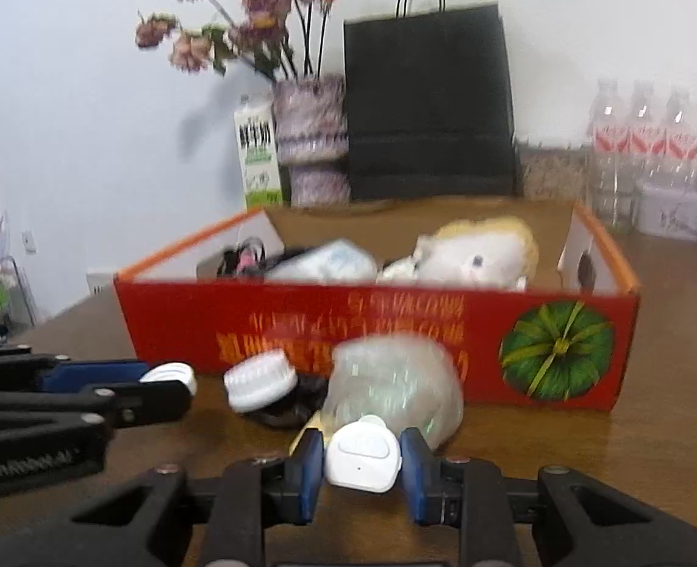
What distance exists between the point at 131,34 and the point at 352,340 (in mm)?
1125

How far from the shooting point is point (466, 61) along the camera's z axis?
1.960 ft

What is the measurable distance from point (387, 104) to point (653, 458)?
62.5cm

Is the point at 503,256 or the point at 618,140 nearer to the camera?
the point at 503,256

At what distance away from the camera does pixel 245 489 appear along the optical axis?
0.079 metres

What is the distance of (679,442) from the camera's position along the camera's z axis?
0.595 feet

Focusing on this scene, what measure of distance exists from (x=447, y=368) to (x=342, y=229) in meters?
0.307

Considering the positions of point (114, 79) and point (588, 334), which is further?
point (114, 79)

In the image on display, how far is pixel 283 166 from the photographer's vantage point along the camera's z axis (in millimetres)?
816

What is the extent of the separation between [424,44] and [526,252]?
44.6 cm

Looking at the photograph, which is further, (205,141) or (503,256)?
(205,141)

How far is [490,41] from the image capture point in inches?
22.40

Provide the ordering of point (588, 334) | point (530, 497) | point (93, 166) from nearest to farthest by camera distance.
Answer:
point (530, 497), point (588, 334), point (93, 166)

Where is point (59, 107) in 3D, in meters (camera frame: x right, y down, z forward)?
(-0.898, -0.574, 1.132)

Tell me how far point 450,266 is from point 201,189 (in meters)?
0.851

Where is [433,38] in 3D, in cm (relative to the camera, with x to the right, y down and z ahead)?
(12.5, -37.5, 61.0)

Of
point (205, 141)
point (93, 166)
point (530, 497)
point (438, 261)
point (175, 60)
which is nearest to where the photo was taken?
point (530, 497)

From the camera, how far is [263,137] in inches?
31.36

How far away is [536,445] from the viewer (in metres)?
0.204

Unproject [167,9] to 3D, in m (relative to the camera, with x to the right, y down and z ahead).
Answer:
(-0.433, -0.668, 0.884)

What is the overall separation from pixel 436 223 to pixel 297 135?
39.1cm

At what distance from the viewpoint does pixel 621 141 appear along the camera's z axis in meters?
0.587

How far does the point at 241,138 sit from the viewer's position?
2.635 ft
